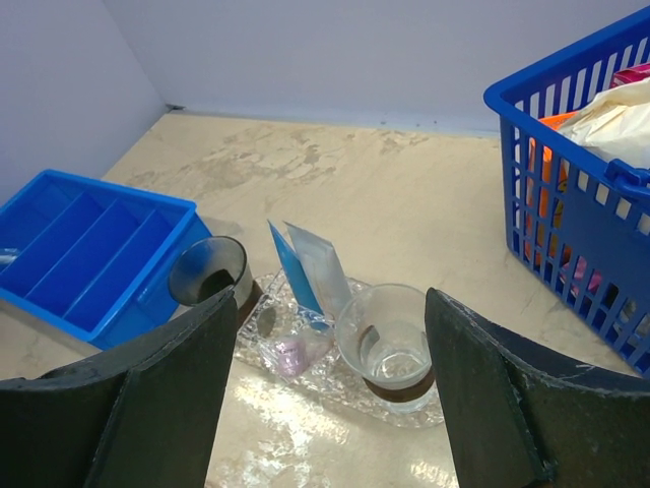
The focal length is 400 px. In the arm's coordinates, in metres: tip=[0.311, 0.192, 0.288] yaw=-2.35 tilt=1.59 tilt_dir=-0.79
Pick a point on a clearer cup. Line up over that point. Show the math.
Clearer cup: pixel (380, 324)
Where the gripper would land: (405, 467)
Gap right in the picture ~ -0.004 m
Gap up in the picture ~ 0.103 m
Picture right, in the arm's axes = (cos(yaw), sin(yaw)) = (cos(-2.35), sin(-2.35)) = (-0.703, -0.711)
Picture up, in the arm's axes = (-sin(yaw), cos(yaw)) = (0.711, -0.703)
Move = gap right * picture right + gap up * picture up = -0.004 * (-0.703, -0.711) + 0.103 * (0.711, -0.703) = (0.076, -0.070) m
Goal = tip + move = (0.311, 0.192) + (0.076, -0.070) = (0.387, 0.122) m
Distance to move = sqrt(0.076**2 + (-0.070)**2) = 0.103 m
Already lined up (within 0.02 m)? 0.103 >= 0.02, so no
